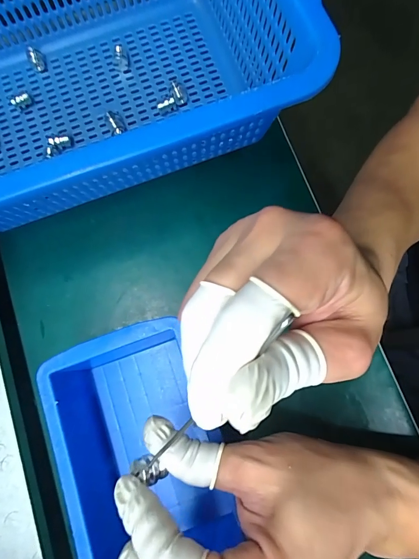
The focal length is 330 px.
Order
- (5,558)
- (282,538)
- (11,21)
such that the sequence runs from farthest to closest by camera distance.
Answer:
1. (11,21)
2. (5,558)
3. (282,538)

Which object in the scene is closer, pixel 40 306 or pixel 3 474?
pixel 3 474

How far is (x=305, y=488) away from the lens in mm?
140

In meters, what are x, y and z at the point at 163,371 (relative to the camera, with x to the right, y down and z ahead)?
(-0.036, 0.071, 0.250)

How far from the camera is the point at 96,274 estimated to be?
27.0 cm

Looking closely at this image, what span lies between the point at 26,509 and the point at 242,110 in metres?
0.281

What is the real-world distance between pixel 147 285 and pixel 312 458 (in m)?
0.173

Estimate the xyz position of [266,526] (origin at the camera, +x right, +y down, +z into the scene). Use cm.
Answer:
(2.3, 10.1, 13.4)

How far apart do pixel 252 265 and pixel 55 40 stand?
0.326 metres

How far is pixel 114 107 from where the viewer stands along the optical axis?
0.294 metres

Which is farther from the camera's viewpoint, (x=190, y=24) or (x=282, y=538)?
(x=190, y=24)

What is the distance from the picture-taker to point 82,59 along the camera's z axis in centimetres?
30.5

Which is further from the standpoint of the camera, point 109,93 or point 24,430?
point 109,93

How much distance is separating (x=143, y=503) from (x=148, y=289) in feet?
0.522

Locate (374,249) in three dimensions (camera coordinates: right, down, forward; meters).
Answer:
(0.089, -0.016, 0.176)

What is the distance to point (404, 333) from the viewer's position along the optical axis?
1.219 feet

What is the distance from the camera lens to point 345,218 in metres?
0.198

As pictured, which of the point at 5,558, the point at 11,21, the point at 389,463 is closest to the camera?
the point at 389,463

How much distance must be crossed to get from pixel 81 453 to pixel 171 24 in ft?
1.218

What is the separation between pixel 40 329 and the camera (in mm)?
260

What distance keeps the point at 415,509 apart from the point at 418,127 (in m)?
0.242

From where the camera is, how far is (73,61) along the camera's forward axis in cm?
30.5

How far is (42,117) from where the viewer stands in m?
0.295
